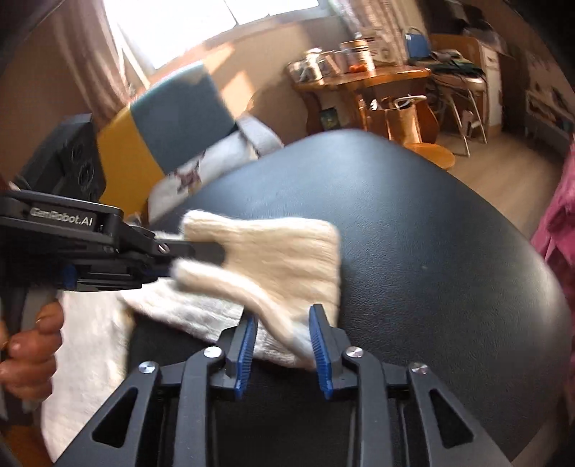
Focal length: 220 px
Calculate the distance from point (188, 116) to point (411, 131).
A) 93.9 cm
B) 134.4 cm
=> A) 93.9 cm
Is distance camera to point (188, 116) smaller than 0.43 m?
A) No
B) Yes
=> A) No
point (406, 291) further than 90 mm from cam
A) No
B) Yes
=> B) Yes
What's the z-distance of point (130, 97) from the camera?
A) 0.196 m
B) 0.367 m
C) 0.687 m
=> C) 0.687 m
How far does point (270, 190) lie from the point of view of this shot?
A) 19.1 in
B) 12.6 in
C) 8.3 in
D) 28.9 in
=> B) 12.6 in
